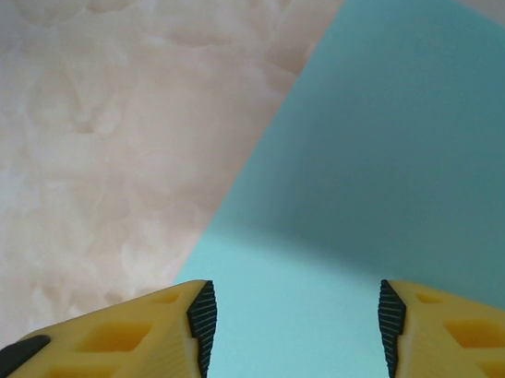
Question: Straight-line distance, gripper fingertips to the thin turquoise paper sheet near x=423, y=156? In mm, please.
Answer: Around 50 millimeters

